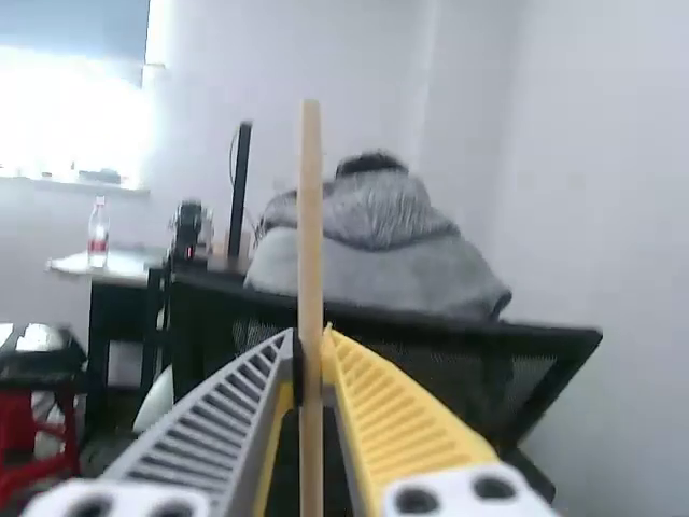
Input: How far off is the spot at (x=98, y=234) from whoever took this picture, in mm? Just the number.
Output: 1627
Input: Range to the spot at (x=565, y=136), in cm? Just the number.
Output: 132
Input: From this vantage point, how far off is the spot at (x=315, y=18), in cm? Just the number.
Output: 211
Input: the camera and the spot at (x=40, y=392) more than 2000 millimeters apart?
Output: No.
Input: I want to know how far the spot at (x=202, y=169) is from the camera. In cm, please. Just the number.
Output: 216
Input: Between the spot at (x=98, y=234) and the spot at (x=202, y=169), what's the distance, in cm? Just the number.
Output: 65
